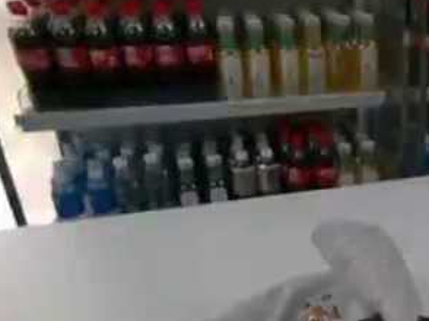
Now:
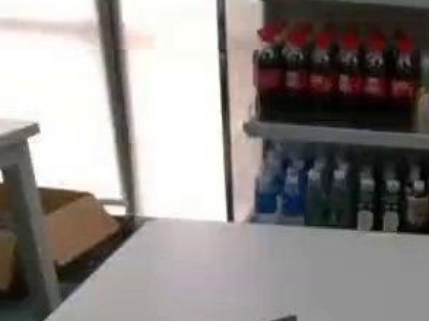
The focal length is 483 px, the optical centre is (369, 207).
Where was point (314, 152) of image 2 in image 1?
[119, 138]
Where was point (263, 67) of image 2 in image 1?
[24, 47]
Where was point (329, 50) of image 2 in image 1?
[107, 20]
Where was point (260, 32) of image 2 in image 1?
[10, 5]
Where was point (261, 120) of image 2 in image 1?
[39, 110]
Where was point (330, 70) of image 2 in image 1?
[112, 43]
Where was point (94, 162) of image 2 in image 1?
out of view
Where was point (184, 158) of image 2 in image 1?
out of view
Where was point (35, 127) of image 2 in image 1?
out of view
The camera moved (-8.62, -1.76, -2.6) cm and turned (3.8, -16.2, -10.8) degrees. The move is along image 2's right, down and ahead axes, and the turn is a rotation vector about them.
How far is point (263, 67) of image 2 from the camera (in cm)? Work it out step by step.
Same point in image 1: (24, 47)
Lens distortion: too large to triangulate
Depth by eye ≈ 126.2 cm
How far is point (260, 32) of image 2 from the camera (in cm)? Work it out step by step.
Same point in image 1: (10, 5)
Lens distortion: too large to triangulate
Depth by eye ≈ 125.7 cm
